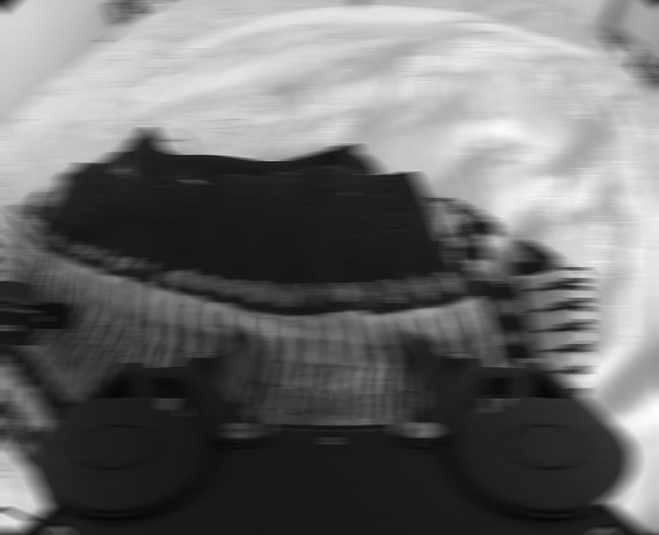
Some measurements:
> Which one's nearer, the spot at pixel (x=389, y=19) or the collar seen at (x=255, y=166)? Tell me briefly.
Looks like the collar seen at (x=255, y=166).
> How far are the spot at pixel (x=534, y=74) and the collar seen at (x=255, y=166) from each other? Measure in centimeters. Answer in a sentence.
It comes to 45.6 cm.
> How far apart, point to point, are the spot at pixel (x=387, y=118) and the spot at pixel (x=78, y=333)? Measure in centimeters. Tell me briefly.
Best guess: 28.6 cm.
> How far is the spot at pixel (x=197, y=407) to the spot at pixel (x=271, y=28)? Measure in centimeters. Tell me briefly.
Roughly 51.0 cm.
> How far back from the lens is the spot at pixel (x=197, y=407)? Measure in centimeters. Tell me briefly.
6.6 cm.
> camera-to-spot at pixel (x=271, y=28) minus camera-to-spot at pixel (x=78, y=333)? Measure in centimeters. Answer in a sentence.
The spot at pixel (x=271, y=28) is 21.0 cm farther back.
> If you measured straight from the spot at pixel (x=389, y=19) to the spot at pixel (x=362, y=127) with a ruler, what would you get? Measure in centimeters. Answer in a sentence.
It's about 35.2 cm.
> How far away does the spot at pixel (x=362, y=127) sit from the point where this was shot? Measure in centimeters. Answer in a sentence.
That's 22.7 cm.
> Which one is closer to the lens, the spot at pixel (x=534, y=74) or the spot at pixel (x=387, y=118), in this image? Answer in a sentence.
It looks like the spot at pixel (x=387, y=118) is nearer.
